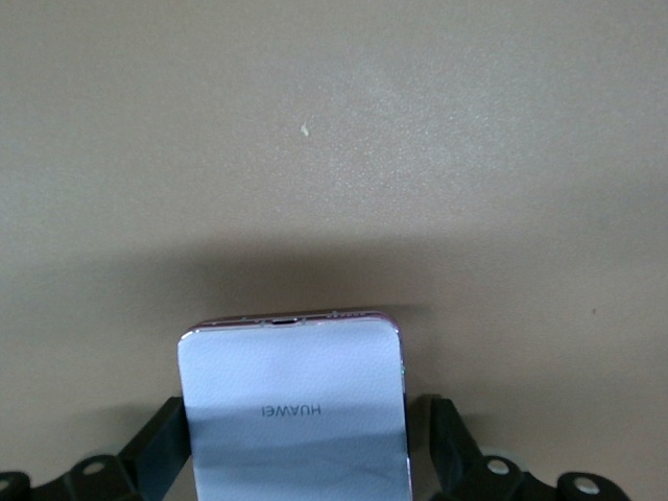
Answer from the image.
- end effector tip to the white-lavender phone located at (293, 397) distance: 4.1 cm
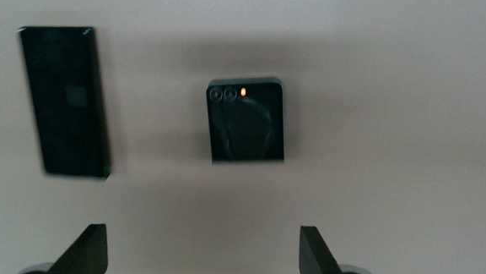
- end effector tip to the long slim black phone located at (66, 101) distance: 22.7 cm
